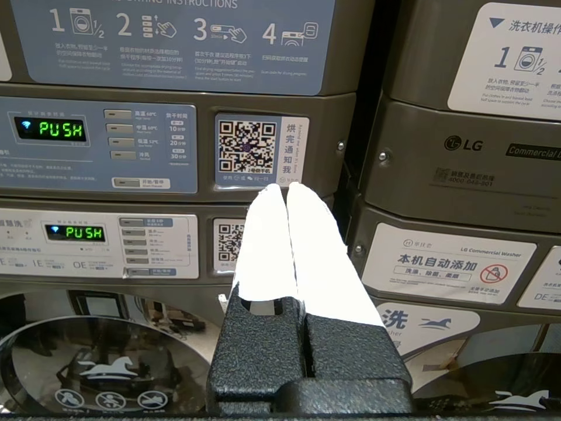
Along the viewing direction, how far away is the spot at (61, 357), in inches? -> 23.6 in
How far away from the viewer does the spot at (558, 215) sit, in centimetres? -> 45.1 cm
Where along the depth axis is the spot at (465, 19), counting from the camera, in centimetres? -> 34.7 cm
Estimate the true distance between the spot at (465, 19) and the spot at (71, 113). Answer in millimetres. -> 379 mm
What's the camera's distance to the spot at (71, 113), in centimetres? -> 36.5 cm
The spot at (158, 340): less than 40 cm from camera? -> no
